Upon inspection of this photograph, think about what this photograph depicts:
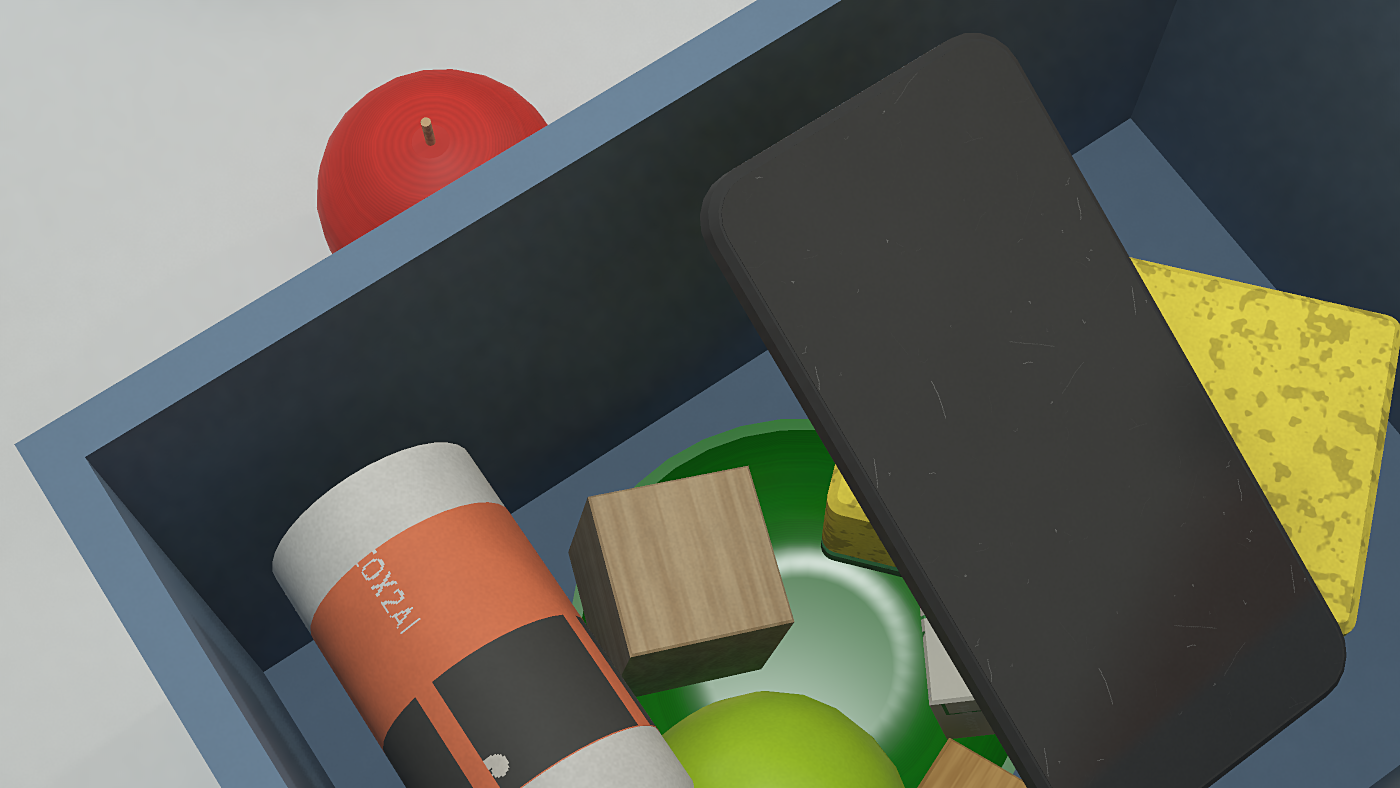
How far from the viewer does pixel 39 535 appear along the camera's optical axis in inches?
21.87

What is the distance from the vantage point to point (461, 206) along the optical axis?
40.1 cm

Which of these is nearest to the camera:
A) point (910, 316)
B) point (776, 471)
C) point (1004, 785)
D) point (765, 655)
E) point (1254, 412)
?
point (910, 316)

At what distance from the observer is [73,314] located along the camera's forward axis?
57.8 centimetres

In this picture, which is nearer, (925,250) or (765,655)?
(925,250)

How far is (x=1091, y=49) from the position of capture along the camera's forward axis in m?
0.529

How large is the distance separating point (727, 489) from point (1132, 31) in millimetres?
160

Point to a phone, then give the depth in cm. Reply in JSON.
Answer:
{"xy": [1024, 429], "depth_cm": 39.7}

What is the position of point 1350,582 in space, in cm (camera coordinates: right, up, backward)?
(13.0, -3.8, -42.3)

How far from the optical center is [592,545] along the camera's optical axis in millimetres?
491

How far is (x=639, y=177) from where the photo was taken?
429mm

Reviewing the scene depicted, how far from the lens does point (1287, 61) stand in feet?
1.667

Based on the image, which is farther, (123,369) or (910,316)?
(123,369)

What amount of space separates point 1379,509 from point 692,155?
22.9 centimetres

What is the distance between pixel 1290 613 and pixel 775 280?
122 mm

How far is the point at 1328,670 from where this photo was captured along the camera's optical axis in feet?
1.356

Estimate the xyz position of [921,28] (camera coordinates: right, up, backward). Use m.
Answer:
(0.047, 0.078, -0.453)

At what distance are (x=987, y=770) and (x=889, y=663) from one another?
0.065 meters
